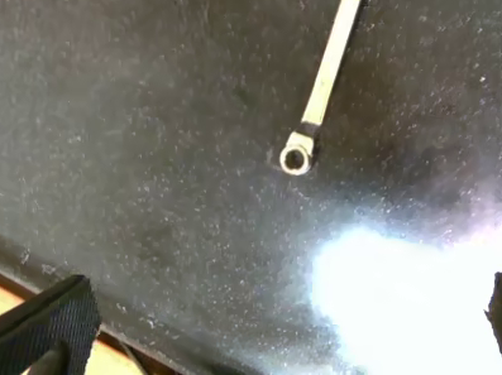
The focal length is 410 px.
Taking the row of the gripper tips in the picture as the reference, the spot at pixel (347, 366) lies below it.
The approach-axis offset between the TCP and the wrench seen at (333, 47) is 19 cm.
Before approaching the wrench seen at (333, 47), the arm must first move 2 cm to the right and 2 cm up.
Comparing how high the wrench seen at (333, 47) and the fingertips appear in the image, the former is higher.
